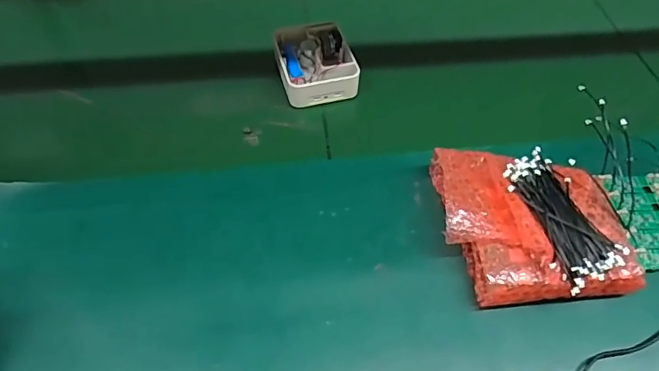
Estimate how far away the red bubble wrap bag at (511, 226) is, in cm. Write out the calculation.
Endpoints: (434, 150), (644, 286)
Physical size ≈ 26.7 cm
Size in pixels = √((644 − 434)² + (286 − 150)²) = 250 px
Focal length ≈ 470 px
Distance = focal length × physical size ÷ size in pixels = 470 × 26.7 ÷ 250 = 50.2 cm
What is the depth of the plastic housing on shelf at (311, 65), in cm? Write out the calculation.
Endpoints: (310, 24), (325, 103)
Physical size ≈ 11.4 cm
Size in pixels = √((325 − 310)² + (103 − 24)²) = 80 px
Distance = focal length × physical size ÷ size in pixels = 470 × 11.4 ÷ 80 = 67.0 cm
